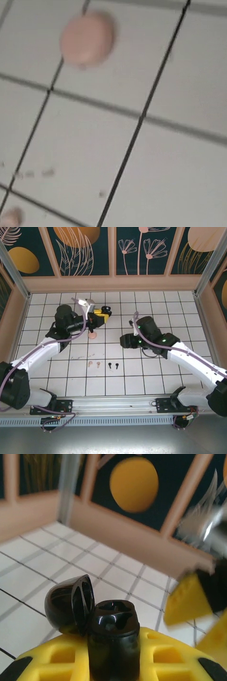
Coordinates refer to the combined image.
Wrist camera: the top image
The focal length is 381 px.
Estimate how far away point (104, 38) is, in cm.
33.0
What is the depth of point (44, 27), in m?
0.378
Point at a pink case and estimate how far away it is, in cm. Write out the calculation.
Location: (88, 38)
Edges: (88, 11), (88, 67)
Size in pixels = 67 - 11 = 56 px
True size ≈ 5.2 cm
Depth = focal length · true size / size in pixels = 381 · 5.2 / 56 = 35.4 cm
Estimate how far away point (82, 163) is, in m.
0.323
